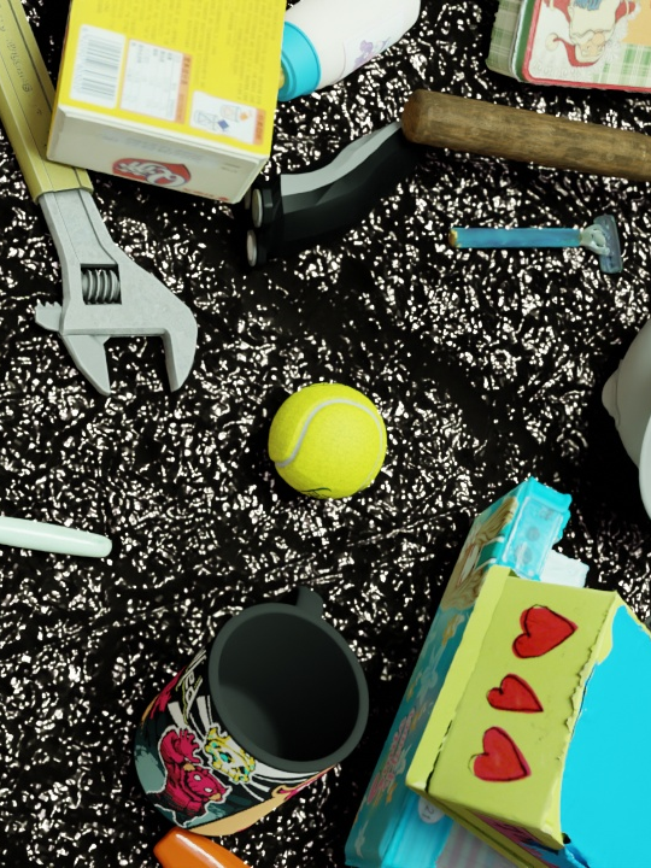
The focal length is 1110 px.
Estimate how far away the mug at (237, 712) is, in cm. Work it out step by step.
Opposite edges: (141, 787), (349, 645)
True size across the view ≈ 12.6 cm
Apparent size = √((349 − 141)² + (787 − 645)²) = 252 px
Distance from the camera = focal length × true size ÷ apparent size = 1110 × 12.6 ÷ 252 = 55.5 cm
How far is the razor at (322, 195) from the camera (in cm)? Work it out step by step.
Opposite edges: (246, 234), (420, 154)
True size across the view ≈ 11.5 cm
Apparent size = √((420 − 246)² + (234 − 154)²) = 192 px
Distance from the camera = focal length × true size ÷ apparent size = 1110 × 11.5 ÷ 192 = 66.5 cm
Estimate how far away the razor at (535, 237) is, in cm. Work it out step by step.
Opposite edges: (452, 246), (617, 232)
True size across the view ≈ 11.2 cm
Apparent size = √((617 − 452)² + (246 − 232)²) = 166 px
Distance from the camera = focal length × true size ÷ apparent size = 1110 × 11.2 ÷ 166 = 74.9 cm
